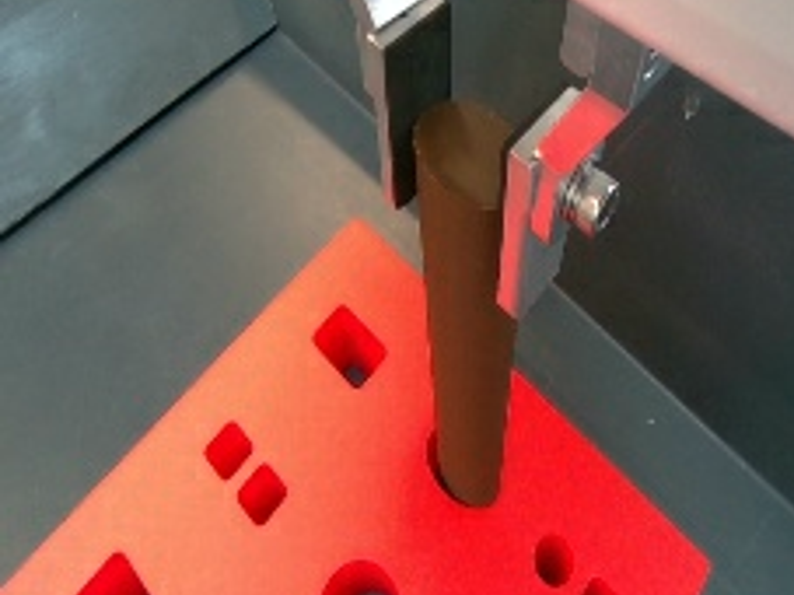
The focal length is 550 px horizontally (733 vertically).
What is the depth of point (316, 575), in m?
0.239
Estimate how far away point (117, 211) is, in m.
0.380
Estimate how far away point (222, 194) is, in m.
0.389
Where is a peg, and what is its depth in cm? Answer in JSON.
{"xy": [466, 313], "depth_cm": 16.0}
